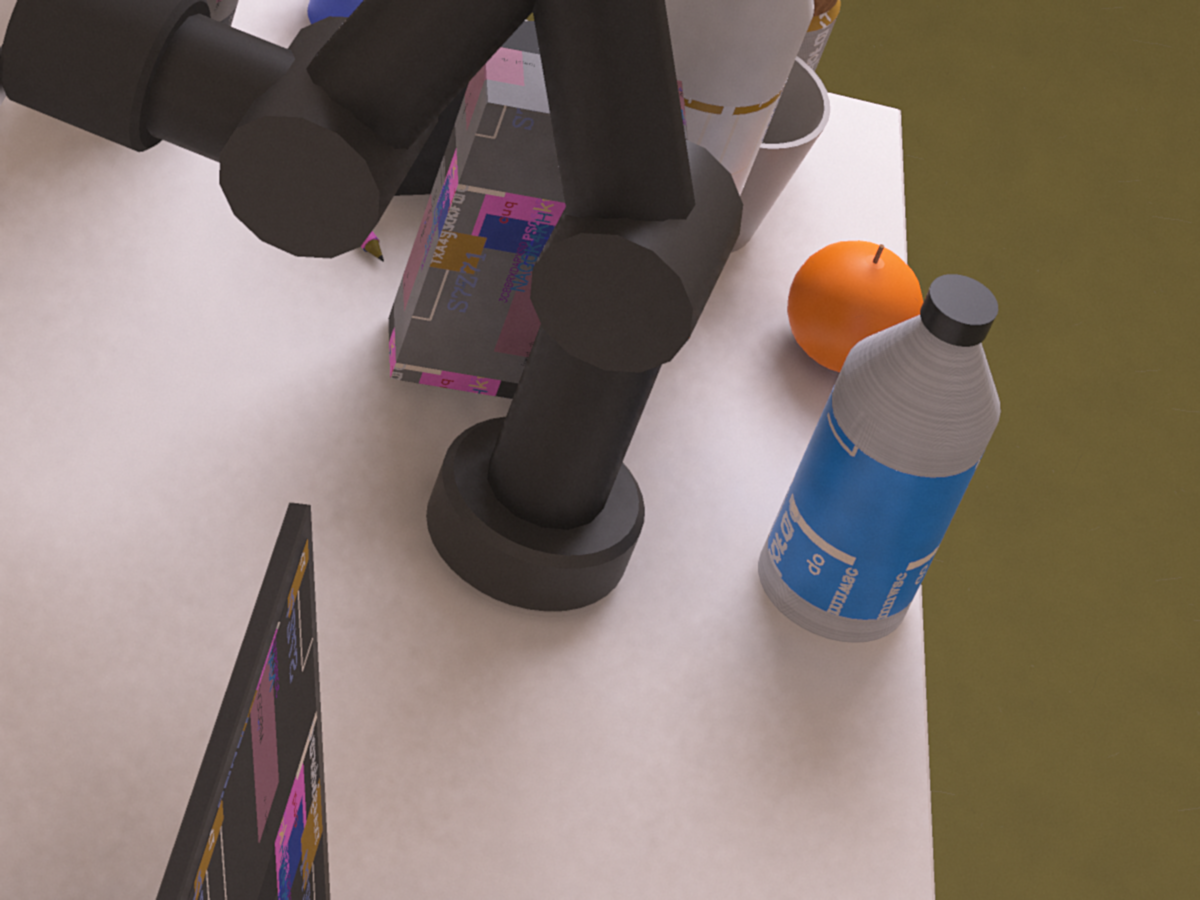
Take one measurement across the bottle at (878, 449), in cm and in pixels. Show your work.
Actual size ≈ 6.9 cm
Opposite edges: (818, 421), (965, 490)
Size in the image = √((965 − 818)² + (490 − 421)²) = 162 px
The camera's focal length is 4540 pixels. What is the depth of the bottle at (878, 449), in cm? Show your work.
Distance from the camera = focal length × actual size ÷ size in the image = 4540 × 6.9 ÷ 162 = 193.4 cm
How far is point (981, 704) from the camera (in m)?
3.27
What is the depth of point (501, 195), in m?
1.94
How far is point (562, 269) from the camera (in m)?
1.82
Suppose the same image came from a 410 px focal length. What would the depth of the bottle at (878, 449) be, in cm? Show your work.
Distance from the camera = focal length × actual size ÷ size in the image = 410 × 6.9 ÷ 162 = 17.5 cm
